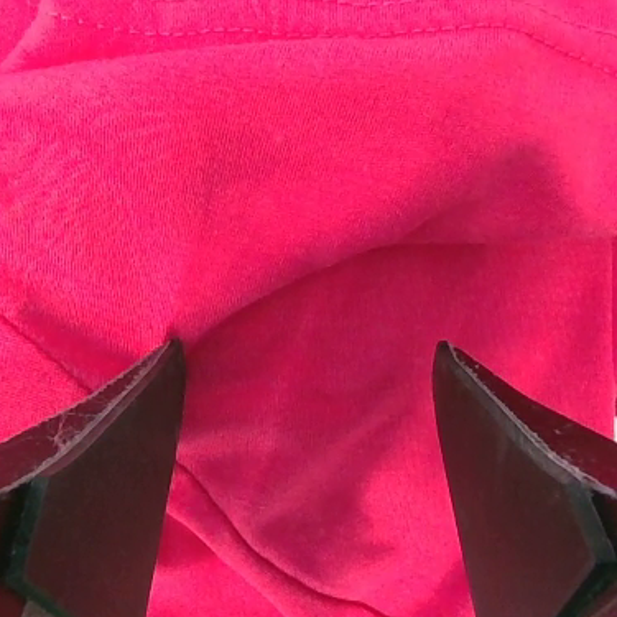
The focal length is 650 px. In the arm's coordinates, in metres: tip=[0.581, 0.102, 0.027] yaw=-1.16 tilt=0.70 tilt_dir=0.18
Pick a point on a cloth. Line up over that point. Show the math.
Cloth: pixel (311, 129)
Going straight down, the gripper lands at: (301, 351)
Offset right in the image ≈ 0.001 m
Offset up in the image ≈ 0.053 m
Image right, in the arm's axes = (cos(yaw), sin(yaw)) = (cos(-1.16), sin(-1.16)) = (0.399, -0.917)
Image up, in the arm's axes = (-sin(yaw), cos(yaw)) = (0.917, 0.399)
Move = offset right · image right + offset up · image up = 0.001 · (0.399, -0.917) + 0.053 · (0.917, 0.399) = (0.049, 0.020) m
Target = tip + move = (0.581, 0.102) + (0.049, 0.020) = (0.630, 0.122) m
Length of the move = √(0.049² + 0.020²) = 0.053 m
Lined up already (within 0.02 m)? 0.053 ≥ 0.02, so no
